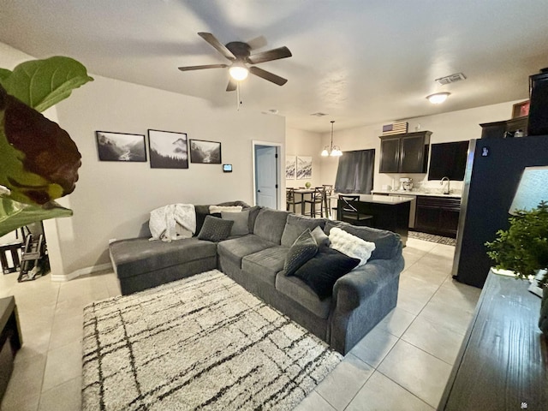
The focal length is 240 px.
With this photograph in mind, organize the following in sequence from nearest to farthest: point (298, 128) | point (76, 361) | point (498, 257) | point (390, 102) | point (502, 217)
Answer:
point (498, 257), point (76, 361), point (502, 217), point (390, 102), point (298, 128)

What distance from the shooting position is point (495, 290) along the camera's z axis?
140 centimetres

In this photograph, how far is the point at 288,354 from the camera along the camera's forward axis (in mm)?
1748

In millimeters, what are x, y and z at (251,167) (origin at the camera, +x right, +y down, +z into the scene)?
(-438, -736, 4570)

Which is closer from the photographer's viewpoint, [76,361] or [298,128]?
[76,361]

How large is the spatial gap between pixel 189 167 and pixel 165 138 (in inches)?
21.6

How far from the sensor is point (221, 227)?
128 inches

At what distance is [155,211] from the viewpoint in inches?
132

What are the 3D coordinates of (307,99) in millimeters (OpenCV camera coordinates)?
(556, -1738, 3889)

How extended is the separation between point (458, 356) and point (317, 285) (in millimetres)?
938

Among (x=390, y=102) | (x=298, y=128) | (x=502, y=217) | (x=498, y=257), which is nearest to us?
(x=498, y=257)

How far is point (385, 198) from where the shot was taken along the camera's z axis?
418 centimetres

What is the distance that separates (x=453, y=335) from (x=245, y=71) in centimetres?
299

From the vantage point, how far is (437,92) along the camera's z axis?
3.57 m

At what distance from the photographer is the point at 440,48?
2346 mm

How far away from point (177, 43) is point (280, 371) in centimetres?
290

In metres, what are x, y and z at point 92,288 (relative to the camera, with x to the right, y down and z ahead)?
(-2.10, 0.96, 2.75)

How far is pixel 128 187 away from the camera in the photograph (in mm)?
3297

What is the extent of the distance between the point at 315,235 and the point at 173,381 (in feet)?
5.21

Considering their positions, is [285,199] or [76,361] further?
[285,199]

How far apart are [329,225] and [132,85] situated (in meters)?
3.17

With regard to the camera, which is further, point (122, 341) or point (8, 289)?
point (8, 289)

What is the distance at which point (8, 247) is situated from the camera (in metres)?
3.06
